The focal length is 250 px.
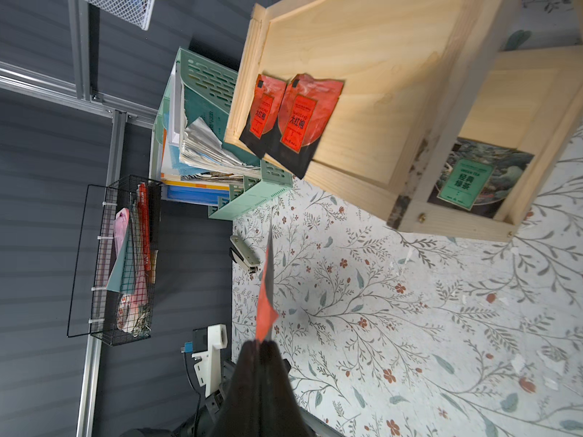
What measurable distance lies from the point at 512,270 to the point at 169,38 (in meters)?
0.702

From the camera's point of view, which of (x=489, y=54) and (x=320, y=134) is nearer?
(x=489, y=54)

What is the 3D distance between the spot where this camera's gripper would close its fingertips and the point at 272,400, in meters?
0.031

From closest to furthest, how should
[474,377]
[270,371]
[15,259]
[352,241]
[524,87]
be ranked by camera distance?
[270,371] → [524,87] → [474,377] → [352,241] → [15,259]

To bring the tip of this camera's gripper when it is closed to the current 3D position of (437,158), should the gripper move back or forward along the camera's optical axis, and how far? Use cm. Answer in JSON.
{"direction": "forward", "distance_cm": 5.5}

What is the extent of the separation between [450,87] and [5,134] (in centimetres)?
88.2

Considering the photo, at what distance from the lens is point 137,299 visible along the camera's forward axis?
0.527 metres

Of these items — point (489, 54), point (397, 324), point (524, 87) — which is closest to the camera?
point (489, 54)

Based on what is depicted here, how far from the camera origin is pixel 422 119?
0.164m

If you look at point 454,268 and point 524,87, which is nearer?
point 524,87

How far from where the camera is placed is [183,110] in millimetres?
462

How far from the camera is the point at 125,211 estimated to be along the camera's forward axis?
1.811 ft

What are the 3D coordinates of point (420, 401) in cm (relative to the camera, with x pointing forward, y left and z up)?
(35.8, -17.0, -23.0)

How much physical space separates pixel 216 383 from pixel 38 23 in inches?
28.89

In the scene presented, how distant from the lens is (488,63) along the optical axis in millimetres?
143

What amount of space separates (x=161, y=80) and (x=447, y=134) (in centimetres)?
71.7

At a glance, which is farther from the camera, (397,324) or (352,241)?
(352,241)

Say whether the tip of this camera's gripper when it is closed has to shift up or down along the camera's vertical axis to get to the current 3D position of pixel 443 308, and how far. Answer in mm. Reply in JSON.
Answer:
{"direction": "down", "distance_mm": 59}

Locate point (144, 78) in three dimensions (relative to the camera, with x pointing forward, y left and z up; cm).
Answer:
(60.8, 39.6, 35.2)

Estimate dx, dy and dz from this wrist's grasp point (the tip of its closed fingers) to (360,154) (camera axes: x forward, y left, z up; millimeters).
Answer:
(107, -65, 97)

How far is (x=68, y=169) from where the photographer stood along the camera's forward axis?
587 mm

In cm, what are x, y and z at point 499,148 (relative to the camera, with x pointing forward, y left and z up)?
(29.6, -22.5, 7.2)

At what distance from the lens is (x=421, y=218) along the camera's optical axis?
0.545 ft

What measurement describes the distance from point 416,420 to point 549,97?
0.387 m

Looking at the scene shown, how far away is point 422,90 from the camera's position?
0.170m

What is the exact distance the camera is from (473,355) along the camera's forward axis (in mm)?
321

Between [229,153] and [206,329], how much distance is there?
319mm
